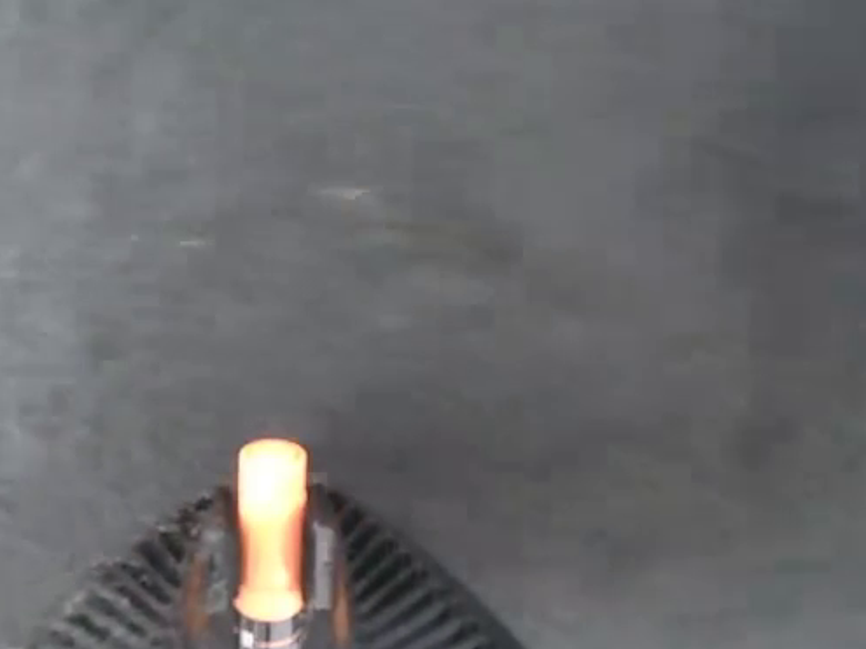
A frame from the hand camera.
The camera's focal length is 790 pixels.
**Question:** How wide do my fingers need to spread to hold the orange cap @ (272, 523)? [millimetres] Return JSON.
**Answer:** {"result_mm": 10}

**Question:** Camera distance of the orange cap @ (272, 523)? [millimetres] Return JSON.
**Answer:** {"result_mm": 124}

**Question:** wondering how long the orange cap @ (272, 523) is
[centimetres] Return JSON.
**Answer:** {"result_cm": 3.0}

